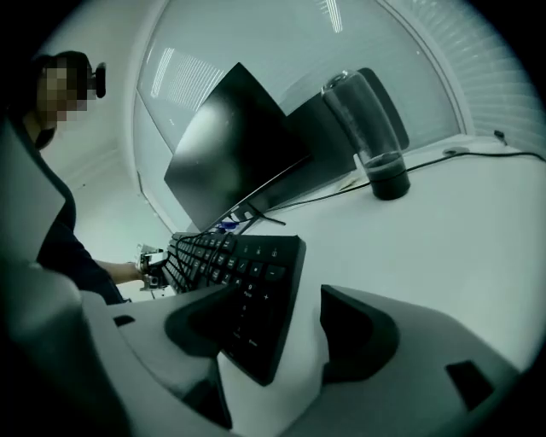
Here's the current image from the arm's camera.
Operator: Camera distance of the point at <207, 201>?
1: 34 centimetres
2: 49 centimetres
Robot: 2
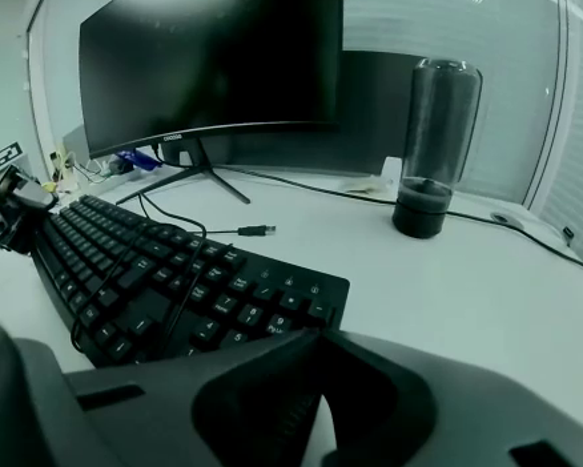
Operator: Camera distance of the point at <205, 85>?
1: 20 centimetres
2: 29 centimetres
3: 60 centimetres
4: 42 centimetres
Robot: 2
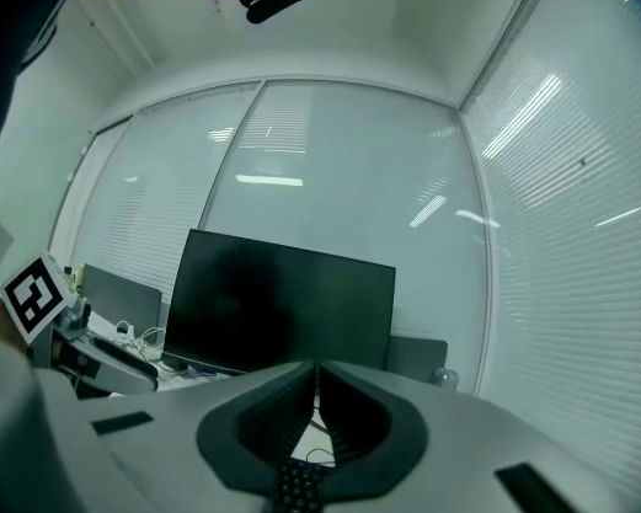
Operator: Camera distance of the point at <260, 165>?
1: 50 centimetres
2: 78 centimetres
Robot: 2
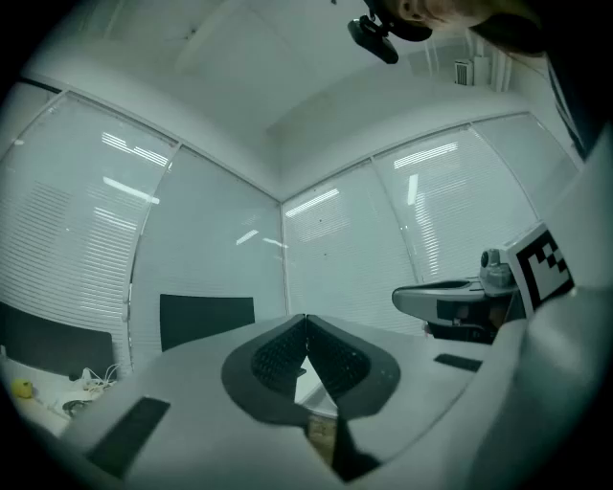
Operator: Camera distance of the point at <261, 160>?
1: 169 centimetres
2: 105 centimetres
3: 273 centimetres
4: 65 centimetres
Robot: 1
